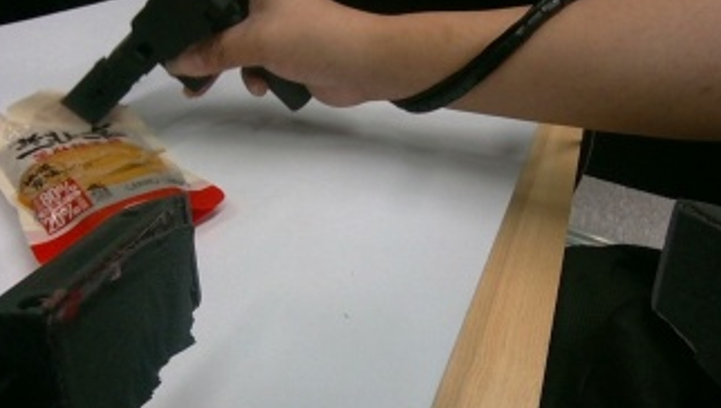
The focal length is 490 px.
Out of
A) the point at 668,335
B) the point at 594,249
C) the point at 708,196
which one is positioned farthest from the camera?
the point at 708,196

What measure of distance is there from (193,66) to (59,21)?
0.306m

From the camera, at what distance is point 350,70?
0.955 ft

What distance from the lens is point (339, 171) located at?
1.048ft

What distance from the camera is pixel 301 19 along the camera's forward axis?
0.936 feet

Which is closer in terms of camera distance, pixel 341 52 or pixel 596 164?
pixel 341 52

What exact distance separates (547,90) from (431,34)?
0.072 metres

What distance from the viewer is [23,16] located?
211.7 cm

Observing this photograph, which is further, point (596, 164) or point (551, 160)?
point (596, 164)

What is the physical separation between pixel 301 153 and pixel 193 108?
10.3 cm

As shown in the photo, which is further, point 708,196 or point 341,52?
point 708,196

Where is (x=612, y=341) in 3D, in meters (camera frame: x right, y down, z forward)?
(0.123, 0.067, 0.231)

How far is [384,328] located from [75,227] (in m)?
0.153

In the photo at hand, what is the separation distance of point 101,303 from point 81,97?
0.288 meters

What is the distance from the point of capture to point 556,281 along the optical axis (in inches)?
11.00

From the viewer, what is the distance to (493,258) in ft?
0.953

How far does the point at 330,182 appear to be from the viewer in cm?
30.7

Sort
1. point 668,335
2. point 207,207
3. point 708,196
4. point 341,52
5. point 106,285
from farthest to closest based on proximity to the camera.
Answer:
point 708,196 > point 341,52 > point 207,207 > point 668,335 > point 106,285

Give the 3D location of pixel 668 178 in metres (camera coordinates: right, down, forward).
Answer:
(0.800, -0.067, 1.224)

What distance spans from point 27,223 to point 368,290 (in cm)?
16.8

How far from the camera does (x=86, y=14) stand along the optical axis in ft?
1.718

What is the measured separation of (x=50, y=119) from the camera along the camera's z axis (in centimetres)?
31.9

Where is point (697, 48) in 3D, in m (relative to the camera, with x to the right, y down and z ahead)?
(0.167, -0.077, 0.232)
